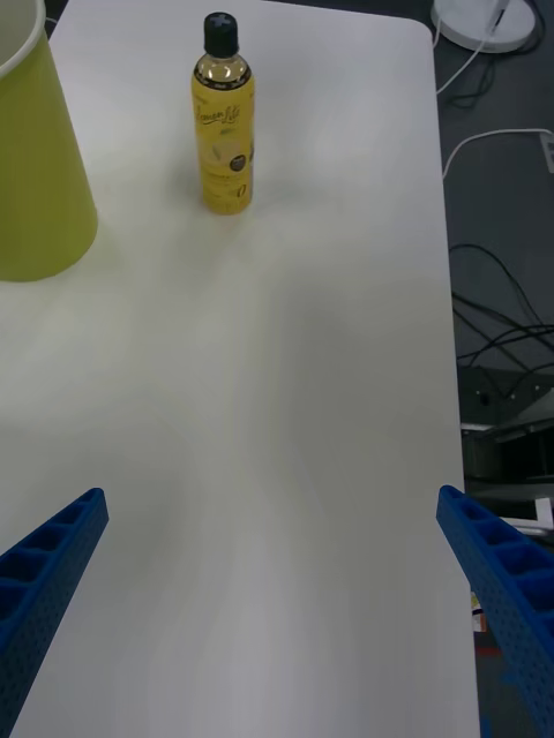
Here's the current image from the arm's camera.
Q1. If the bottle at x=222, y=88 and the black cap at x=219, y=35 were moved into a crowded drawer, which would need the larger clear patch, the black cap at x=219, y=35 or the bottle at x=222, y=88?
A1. the bottle

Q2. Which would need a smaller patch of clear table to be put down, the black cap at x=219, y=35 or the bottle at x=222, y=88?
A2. the black cap

